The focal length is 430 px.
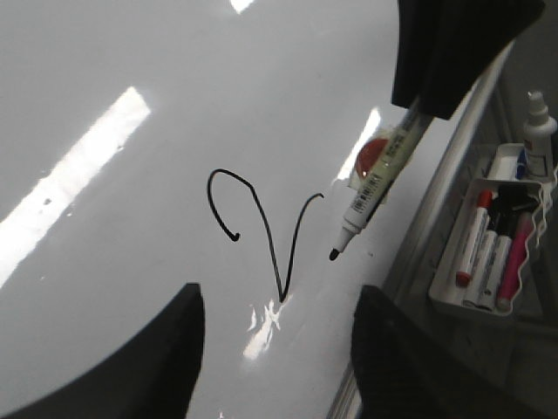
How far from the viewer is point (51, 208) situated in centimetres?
30.6

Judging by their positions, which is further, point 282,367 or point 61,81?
point 61,81

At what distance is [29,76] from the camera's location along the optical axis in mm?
347

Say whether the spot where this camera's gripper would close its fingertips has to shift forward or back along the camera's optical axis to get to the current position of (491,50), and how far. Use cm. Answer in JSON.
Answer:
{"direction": "forward", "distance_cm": 9.3}

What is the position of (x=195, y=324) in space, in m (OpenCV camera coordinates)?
(-0.020, 0.031, 0.102)

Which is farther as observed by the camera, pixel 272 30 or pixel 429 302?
pixel 429 302

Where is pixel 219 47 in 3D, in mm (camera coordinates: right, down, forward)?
(-58, -139, 416)

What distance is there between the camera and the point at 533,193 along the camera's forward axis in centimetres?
53.0

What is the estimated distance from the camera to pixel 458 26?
203 millimetres

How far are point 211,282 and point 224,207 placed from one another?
0.061 meters

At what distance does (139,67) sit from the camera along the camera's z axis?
0.381m

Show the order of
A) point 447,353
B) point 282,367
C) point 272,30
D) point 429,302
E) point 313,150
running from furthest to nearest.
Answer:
1. point 429,302
2. point 272,30
3. point 313,150
4. point 282,367
5. point 447,353

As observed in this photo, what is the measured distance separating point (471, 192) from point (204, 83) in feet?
1.268

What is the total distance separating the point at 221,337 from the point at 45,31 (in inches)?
11.57

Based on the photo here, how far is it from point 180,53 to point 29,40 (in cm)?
12.2

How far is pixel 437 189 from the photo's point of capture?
0.398m

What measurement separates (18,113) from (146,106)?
0.306 feet

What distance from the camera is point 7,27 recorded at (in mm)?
361

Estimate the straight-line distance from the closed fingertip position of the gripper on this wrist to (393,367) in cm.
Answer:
3.9

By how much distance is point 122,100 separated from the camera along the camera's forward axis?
36.1 cm

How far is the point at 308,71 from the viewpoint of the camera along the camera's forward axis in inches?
17.01

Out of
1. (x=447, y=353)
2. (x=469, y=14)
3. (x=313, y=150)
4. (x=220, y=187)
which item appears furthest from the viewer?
(x=313, y=150)

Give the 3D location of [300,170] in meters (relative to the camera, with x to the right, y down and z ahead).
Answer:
(0.018, -0.019, 0.375)

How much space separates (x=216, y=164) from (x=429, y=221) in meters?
0.191

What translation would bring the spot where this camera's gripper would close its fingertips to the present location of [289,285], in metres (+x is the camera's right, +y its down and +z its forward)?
(0.008, 0.037, 0.208)

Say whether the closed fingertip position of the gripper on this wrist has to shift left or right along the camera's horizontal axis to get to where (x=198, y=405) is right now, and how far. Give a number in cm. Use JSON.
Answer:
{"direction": "left", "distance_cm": 5.1}

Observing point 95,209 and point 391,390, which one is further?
point 95,209
